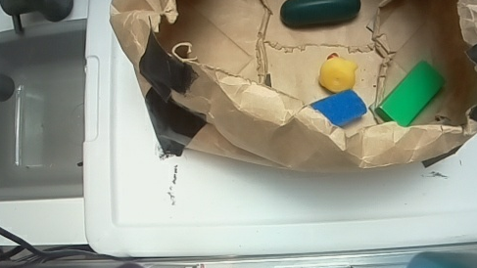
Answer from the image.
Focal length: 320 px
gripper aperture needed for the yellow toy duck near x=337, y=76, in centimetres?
approximately 3.3cm
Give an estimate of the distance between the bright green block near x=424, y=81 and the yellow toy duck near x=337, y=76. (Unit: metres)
approximately 0.078m
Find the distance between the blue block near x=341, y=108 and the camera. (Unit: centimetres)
approximately 28.1cm
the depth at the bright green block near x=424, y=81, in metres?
approximately 0.283m
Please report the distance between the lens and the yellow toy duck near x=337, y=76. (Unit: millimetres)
approximately 285mm
